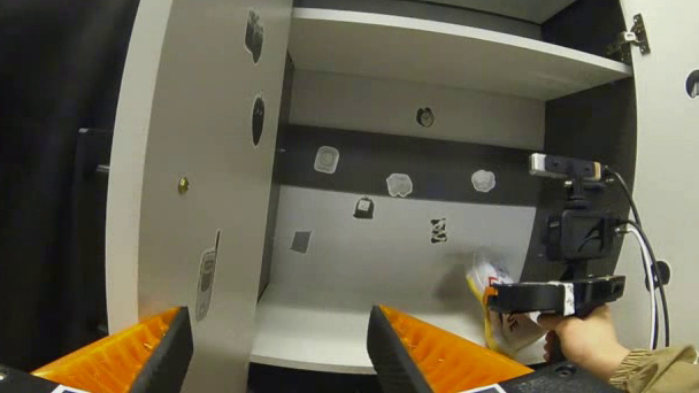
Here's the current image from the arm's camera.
[request] Camera-to-spot at (229, 234) range?
[reply] 0.237 metres
[request] I need to know if the spot at (377, 195) is closer than 0.4 metres to the camera. Return a boolean.
[reply] false
[request] I'd like to know the distance between the spot at (120, 212) and the spot at (420, 362).
[reply] 0.119 metres
[request] Work out how far the spot at (445, 266) is from the camera's viewpoint.
[reply] 0.678 metres
[request] am i right that the spot at (420, 362) is further from camera than the spot at (73, 390)
Return a boolean.
[reply] true
[request] What distance separates the spot at (120, 212) from the camera?
[reply] 0.112 metres
[request] Is the spot at (404, 308) at less than 0.4 metres from the camera? Return a boolean.
[reply] false
